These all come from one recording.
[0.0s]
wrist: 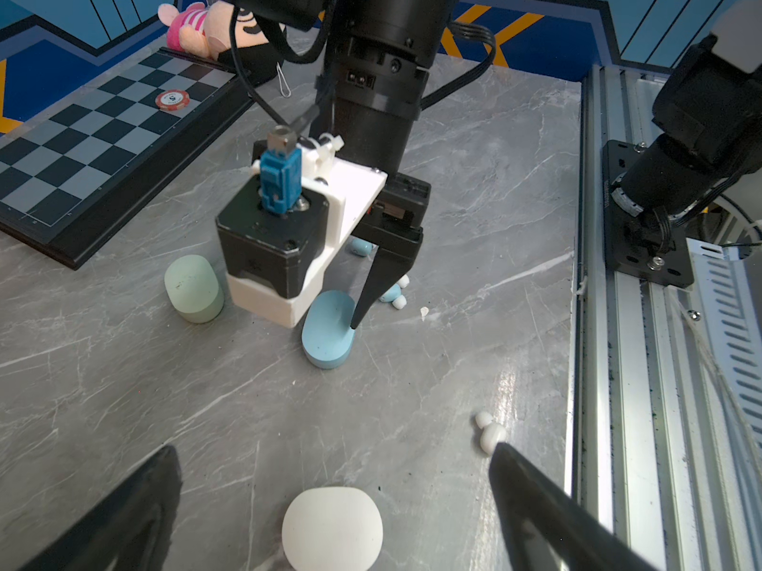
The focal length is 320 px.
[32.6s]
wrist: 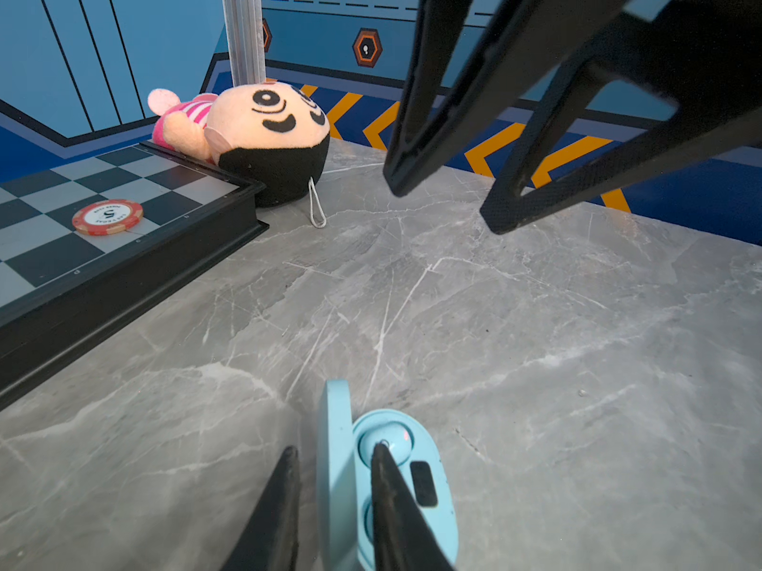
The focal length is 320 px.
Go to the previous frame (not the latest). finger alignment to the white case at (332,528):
Left: 0.1 cm, down: 11.7 cm
